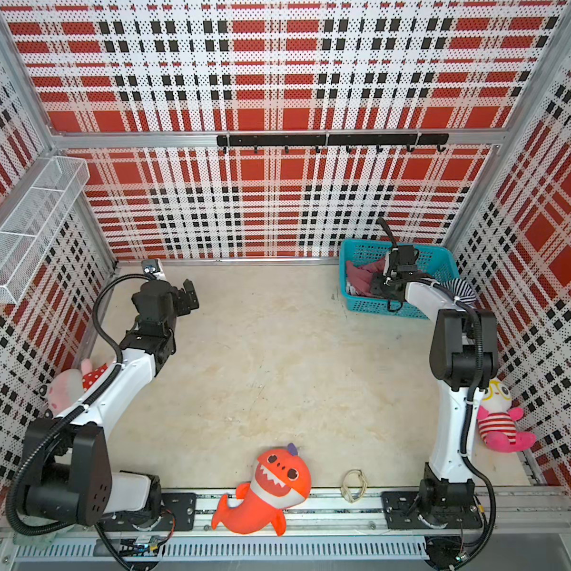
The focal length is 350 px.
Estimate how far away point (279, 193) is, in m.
1.083
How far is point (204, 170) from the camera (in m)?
1.011
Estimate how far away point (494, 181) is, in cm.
98.6
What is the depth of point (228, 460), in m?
0.825
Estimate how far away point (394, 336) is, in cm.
104.1
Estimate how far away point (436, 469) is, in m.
0.659
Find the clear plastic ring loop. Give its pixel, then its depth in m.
(355, 470), 0.797 m
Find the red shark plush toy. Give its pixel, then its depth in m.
(284, 470), 0.722 m
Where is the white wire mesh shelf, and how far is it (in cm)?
(2, 274), 69.8 cm
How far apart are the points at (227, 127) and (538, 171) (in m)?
0.775
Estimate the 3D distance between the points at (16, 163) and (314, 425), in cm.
94.7
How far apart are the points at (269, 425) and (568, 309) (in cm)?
72.5
